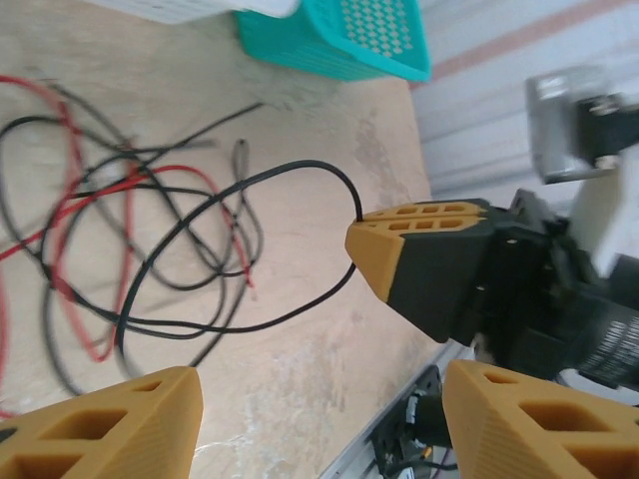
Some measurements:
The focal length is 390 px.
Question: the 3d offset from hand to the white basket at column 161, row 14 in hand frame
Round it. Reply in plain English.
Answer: Getting the fingertips onto the white basket at column 161, row 14 requires moving 12 cm to the left, 9 cm up and 26 cm forward.

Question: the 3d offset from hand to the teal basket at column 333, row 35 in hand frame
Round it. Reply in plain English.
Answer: Getting the fingertips onto the teal basket at column 333, row 35 requires moving 1 cm to the right, 8 cm up and 28 cm forward.

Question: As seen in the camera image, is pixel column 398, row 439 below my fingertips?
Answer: Yes.

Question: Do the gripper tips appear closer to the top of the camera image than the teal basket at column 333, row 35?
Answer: No.

